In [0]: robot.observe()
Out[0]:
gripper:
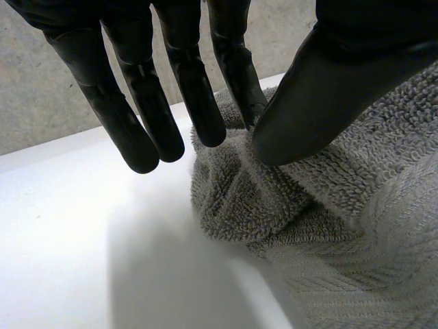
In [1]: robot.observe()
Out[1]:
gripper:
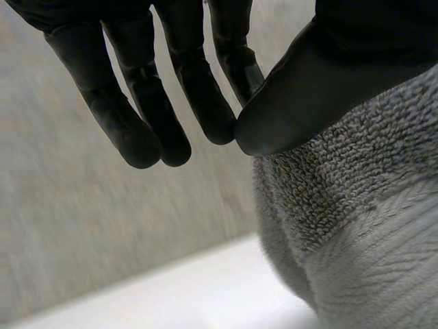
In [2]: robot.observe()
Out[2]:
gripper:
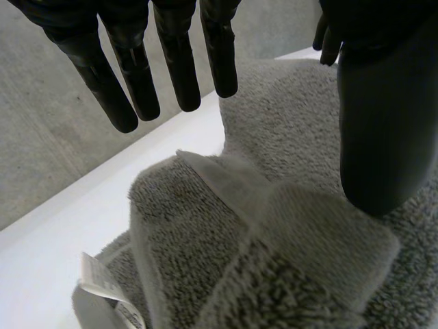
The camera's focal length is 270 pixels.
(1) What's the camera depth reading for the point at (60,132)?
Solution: 58.6 centimetres
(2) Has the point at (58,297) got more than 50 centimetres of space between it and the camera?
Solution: No
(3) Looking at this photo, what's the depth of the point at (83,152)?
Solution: 61.8 centimetres
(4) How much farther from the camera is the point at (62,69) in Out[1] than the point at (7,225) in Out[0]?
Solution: 30.3 centimetres
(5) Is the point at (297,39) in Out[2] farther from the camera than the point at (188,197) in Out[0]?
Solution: Yes
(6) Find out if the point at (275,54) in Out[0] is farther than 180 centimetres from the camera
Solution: No
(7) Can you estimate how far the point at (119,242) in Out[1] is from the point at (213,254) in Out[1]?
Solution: 22.3 centimetres
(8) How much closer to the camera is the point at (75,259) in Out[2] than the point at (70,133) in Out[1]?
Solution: 30.9 centimetres
